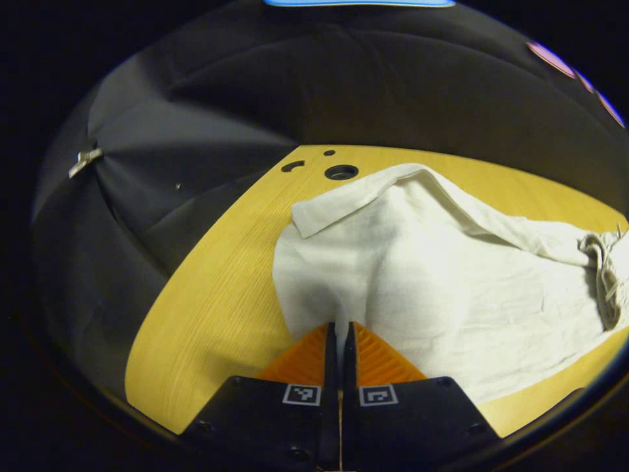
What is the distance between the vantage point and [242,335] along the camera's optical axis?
0.145m

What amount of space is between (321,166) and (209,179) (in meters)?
0.296

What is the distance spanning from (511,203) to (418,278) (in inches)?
9.11

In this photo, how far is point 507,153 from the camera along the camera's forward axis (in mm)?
233

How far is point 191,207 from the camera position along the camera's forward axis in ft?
1.598

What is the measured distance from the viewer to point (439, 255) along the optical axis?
154 mm

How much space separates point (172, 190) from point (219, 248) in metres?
0.365

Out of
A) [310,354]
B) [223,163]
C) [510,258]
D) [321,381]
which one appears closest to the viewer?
[321,381]

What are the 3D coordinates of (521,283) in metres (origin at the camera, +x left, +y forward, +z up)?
(-0.187, 0.117, -0.050)

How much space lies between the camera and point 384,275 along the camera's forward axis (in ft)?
0.494

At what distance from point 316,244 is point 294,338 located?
10.0 centimetres

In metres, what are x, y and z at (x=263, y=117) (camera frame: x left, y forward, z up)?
(0.114, 0.356, 0.273)

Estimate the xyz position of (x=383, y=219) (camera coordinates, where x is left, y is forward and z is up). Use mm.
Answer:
(-63, 184, 18)

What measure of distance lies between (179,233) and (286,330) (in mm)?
503

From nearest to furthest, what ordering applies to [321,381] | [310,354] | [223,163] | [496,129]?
[321,381] < [310,354] < [496,129] < [223,163]

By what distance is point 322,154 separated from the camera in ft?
1.249

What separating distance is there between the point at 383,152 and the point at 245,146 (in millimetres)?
293

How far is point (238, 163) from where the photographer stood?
0.440 metres

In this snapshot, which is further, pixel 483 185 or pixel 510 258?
pixel 483 185

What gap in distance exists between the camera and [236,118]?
1.163 ft

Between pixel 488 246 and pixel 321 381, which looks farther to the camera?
pixel 488 246

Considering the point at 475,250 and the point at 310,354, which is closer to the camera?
the point at 310,354

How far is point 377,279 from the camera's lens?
152 mm
